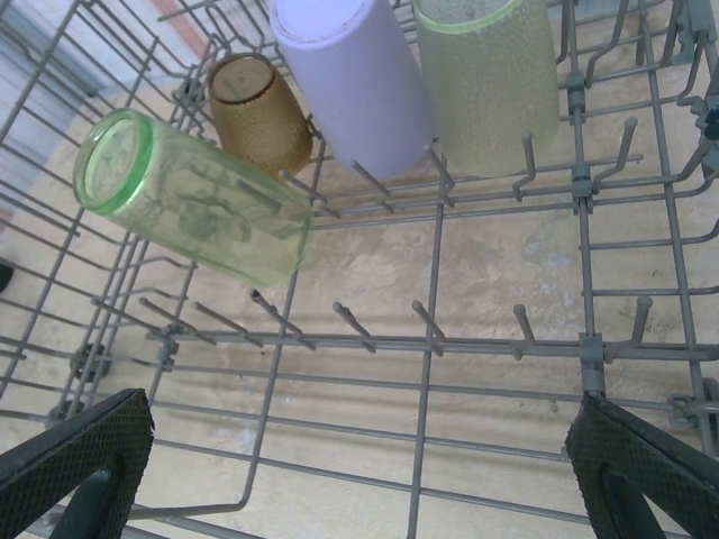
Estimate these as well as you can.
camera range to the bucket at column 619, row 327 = not visible
